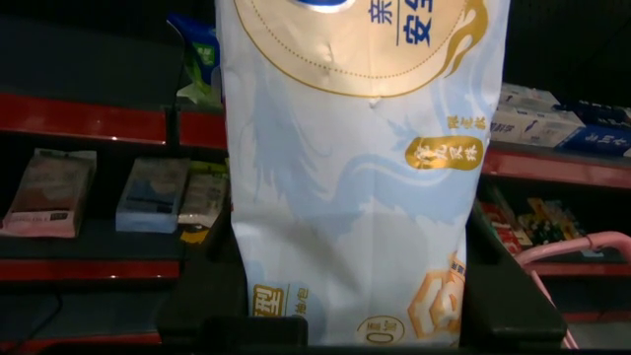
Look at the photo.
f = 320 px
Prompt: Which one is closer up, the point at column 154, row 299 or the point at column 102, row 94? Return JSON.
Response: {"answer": "point at column 102, row 94"}

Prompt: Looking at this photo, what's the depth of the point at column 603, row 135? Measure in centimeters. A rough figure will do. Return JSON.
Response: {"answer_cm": 55}

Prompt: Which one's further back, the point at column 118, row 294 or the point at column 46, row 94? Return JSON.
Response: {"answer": "point at column 118, row 294"}

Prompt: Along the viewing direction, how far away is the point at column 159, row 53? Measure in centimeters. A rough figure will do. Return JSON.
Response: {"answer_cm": 45}

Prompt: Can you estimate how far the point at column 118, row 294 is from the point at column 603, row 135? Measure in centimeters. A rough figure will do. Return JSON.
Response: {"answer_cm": 125}

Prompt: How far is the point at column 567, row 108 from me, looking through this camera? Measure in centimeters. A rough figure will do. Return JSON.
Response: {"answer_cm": 55}

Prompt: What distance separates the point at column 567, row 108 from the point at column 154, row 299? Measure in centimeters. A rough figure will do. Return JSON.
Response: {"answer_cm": 114}

